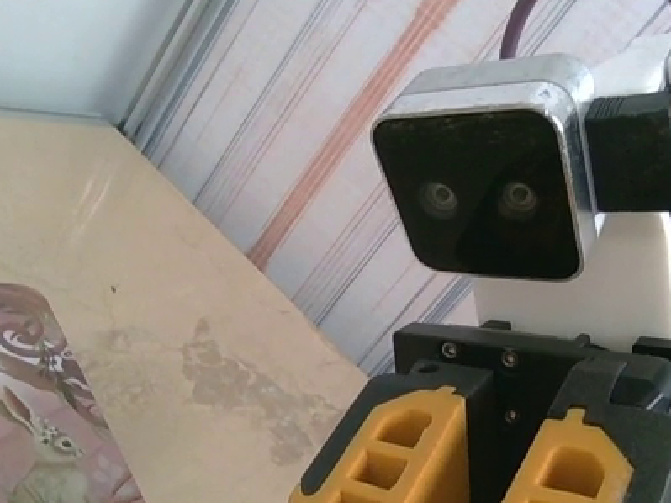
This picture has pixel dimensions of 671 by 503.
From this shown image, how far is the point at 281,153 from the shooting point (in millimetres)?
847

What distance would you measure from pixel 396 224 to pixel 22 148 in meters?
0.41

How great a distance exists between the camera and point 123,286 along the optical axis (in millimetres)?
615

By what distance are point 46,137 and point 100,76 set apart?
209 millimetres

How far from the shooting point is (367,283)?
0.81 meters

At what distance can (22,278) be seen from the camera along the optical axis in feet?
1.79

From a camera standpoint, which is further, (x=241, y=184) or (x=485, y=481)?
(x=241, y=184)

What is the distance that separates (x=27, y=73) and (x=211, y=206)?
0.868 ft

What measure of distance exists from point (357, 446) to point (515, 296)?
0.06 m

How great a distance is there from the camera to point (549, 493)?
0.11m

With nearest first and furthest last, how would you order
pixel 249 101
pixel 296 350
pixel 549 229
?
pixel 549 229
pixel 296 350
pixel 249 101

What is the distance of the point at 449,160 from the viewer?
0.448 feet

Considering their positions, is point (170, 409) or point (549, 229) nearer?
point (549, 229)

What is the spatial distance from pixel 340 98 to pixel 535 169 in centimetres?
70.0

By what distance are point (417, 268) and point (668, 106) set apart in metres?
0.67

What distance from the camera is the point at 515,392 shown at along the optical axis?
0.15m

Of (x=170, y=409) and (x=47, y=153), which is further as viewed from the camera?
(x=47, y=153)

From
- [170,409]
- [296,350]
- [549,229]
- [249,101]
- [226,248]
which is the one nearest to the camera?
[549,229]

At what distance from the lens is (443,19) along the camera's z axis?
0.74m

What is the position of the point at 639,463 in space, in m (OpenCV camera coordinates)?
(0.053, 0.037, 0.108)

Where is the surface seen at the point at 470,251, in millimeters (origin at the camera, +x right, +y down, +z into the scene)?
(31, 0, 149)

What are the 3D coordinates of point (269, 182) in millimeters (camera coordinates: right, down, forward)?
(-82, -87, 858)

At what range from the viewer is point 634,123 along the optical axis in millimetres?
121
